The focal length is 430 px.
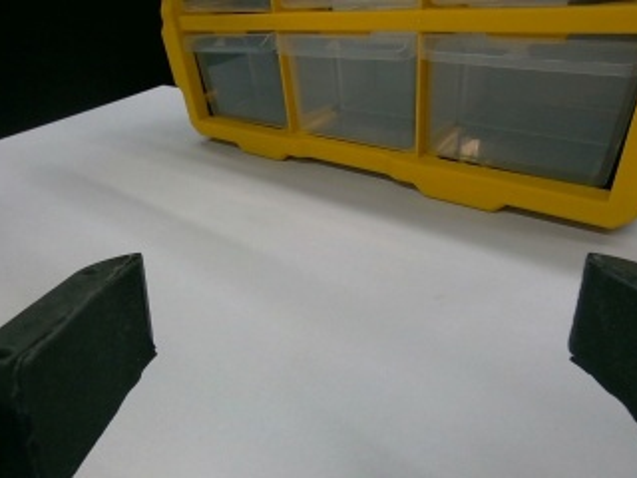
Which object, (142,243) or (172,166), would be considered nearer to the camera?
(142,243)

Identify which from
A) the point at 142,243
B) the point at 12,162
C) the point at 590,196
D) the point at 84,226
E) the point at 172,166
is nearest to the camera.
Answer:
the point at 590,196

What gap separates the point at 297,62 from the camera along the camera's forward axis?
33.8cm

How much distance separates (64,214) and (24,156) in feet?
0.65

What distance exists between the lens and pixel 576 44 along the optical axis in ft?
0.70

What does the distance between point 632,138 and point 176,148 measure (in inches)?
15.29

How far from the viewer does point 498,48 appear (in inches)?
9.22

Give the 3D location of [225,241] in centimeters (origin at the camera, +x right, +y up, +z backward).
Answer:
(-6.2, -0.2, -29.0)

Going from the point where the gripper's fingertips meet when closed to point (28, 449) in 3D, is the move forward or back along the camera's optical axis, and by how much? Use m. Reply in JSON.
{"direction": "back", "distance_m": 0.051}

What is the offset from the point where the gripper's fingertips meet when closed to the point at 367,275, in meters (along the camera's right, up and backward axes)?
(0.018, -0.014, -0.131)

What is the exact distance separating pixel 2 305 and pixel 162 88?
1.707 feet

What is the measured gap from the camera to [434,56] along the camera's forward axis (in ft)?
0.84

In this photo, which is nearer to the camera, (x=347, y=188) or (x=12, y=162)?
(x=347, y=188)

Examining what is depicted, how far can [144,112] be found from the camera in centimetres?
58.4

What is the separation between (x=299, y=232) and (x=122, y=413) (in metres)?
0.15

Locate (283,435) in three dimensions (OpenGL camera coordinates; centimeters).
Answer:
(-1.4, -7.7, -16.8)

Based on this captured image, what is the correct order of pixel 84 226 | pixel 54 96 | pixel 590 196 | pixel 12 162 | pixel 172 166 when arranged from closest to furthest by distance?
pixel 590 196, pixel 84 226, pixel 172 166, pixel 12 162, pixel 54 96

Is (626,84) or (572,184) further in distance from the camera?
(572,184)

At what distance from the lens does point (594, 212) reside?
0.24 meters

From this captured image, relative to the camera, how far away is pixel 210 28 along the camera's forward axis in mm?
371

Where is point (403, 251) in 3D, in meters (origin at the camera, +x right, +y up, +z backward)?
(0.050, -0.008, -0.258)

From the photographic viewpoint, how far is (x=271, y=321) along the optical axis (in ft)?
0.73

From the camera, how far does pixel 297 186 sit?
0.35 m

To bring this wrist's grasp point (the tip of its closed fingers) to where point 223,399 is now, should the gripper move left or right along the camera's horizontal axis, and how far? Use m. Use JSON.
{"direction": "left", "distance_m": 0.050}

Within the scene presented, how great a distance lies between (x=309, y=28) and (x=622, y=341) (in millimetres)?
297

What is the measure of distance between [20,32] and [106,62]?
0.18 m

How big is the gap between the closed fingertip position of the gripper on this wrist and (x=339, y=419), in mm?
88
